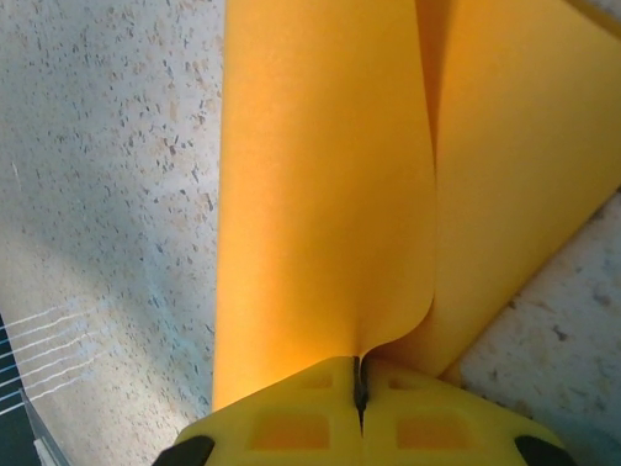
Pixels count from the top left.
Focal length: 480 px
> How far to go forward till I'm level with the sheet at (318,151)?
Roughly 1.0 centimeters.
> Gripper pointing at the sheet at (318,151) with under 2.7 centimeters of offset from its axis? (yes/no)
no
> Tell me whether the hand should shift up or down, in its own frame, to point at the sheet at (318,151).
Up.
